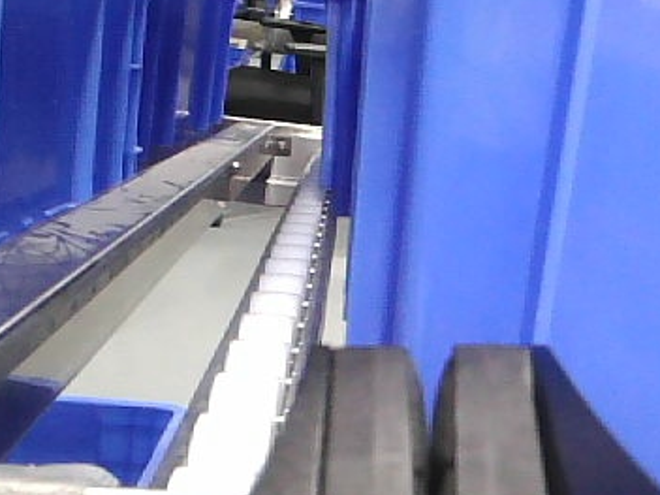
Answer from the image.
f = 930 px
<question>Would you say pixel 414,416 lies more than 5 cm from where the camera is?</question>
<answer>yep</answer>
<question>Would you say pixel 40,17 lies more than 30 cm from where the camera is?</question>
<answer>yep</answer>
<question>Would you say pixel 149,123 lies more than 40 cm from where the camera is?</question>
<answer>yep</answer>
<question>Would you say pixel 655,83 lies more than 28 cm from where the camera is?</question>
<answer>nope</answer>
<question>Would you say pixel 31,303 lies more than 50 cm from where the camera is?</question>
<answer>nope</answer>
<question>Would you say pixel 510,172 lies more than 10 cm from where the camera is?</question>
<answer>yep</answer>
